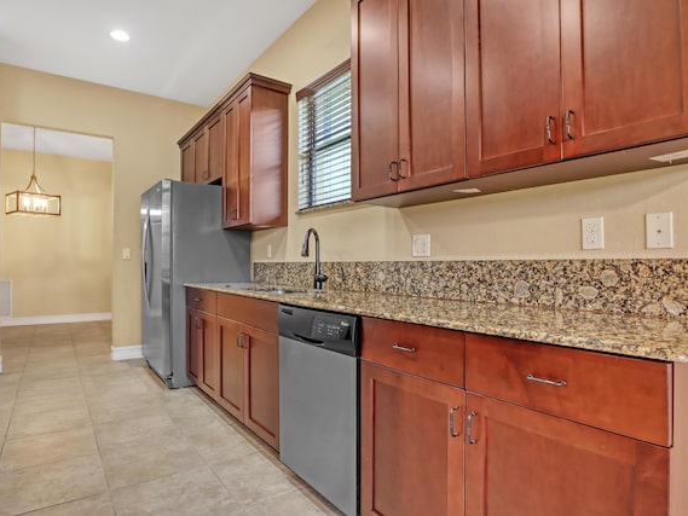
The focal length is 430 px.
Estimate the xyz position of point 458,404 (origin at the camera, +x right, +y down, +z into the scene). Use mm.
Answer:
(333, 425, 1248)

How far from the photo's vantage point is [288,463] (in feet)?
6.68

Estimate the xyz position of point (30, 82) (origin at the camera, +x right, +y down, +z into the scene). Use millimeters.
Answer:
(-3104, -1736, 4151)

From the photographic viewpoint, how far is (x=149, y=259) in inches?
155

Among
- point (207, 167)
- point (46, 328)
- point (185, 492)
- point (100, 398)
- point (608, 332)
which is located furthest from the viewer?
point (46, 328)

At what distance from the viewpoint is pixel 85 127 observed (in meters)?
4.42

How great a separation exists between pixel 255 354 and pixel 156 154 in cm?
338

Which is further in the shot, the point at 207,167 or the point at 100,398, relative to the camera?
the point at 207,167

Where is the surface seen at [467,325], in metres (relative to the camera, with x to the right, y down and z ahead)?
(0.35, 0.19, 1.21)

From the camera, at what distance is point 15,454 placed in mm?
2284

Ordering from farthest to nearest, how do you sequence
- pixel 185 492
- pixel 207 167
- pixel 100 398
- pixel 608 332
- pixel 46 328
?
1. pixel 46 328
2. pixel 207 167
3. pixel 100 398
4. pixel 185 492
5. pixel 608 332

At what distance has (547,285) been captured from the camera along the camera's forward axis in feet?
5.40

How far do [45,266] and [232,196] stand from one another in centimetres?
538

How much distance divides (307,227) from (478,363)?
2142mm

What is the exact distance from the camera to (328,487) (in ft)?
5.79

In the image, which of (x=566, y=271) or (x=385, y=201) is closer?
(x=566, y=271)

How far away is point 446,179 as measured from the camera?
1.67 metres

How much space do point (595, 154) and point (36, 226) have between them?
8.12 meters

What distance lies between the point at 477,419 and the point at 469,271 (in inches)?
33.7

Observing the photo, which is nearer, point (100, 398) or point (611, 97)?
point (611, 97)

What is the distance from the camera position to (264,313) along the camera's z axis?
2310 millimetres

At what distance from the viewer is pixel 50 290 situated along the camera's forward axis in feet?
23.1

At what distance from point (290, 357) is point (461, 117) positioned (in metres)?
1.28
